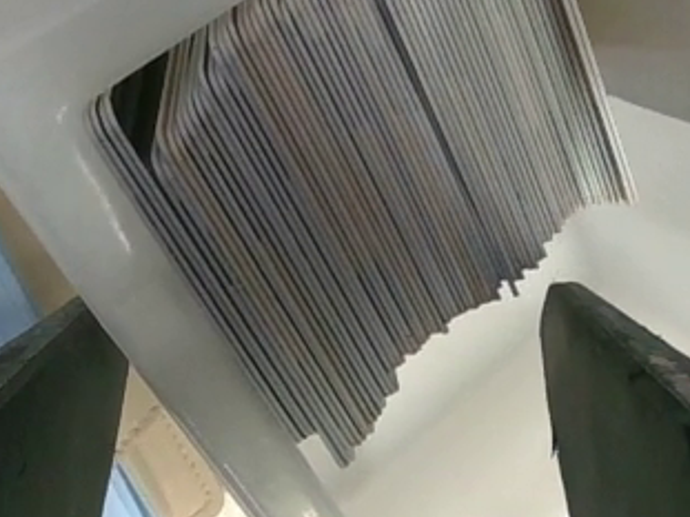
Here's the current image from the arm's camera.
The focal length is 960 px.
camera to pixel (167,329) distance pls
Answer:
11.2 cm
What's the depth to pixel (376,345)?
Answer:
12.7 cm
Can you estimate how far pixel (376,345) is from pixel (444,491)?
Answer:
10.8 cm
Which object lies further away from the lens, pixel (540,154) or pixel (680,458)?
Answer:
Pixel (540,154)
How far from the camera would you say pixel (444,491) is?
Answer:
22.5 cm
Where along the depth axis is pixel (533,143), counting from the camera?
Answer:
12.9 cm
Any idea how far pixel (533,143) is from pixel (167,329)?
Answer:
5.5 cm
